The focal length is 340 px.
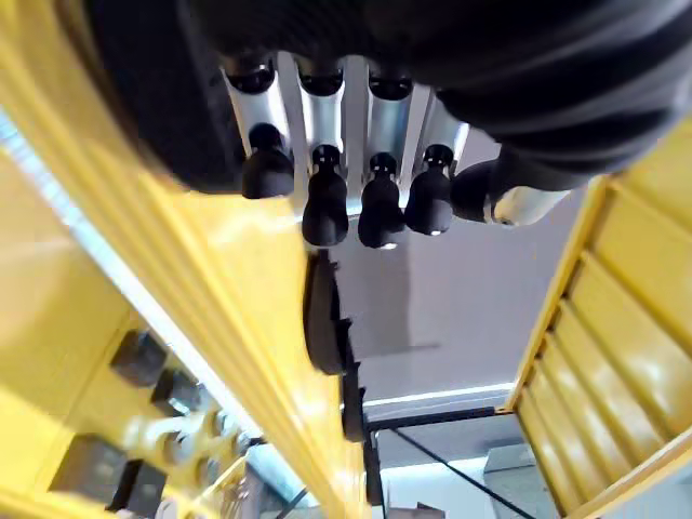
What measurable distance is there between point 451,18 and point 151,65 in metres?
0.120

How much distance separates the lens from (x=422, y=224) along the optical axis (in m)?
0.116

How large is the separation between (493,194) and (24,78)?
17.5cm

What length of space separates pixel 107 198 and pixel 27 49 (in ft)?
0.197

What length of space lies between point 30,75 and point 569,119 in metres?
0.180

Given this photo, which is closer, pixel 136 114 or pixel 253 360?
pixel 136 114

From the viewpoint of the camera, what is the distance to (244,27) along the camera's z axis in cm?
6.3

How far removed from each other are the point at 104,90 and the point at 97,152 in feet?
0.091

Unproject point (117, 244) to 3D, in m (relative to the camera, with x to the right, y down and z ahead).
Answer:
(-0.118, -0.017, 0.169)

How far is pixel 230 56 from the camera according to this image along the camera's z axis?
74mm

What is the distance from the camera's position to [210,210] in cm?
19.8

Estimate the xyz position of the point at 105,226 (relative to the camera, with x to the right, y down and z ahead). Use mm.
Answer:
(-121, -26, 165)

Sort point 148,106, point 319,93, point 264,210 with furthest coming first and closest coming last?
1. point 264,210
2. point 148,106
3. point 319,93

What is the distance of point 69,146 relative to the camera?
143 mm

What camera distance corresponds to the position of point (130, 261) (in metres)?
0.174

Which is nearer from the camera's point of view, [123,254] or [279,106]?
[279,106]

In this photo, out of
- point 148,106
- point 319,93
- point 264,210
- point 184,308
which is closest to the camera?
point 319,93

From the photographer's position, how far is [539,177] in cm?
7.8

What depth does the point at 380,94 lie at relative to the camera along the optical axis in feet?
0.307

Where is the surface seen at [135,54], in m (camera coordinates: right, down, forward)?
(-0.077, -0.080, 0.119)

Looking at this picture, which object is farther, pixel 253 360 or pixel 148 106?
pixel 253 360

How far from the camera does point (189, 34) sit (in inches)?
4.36
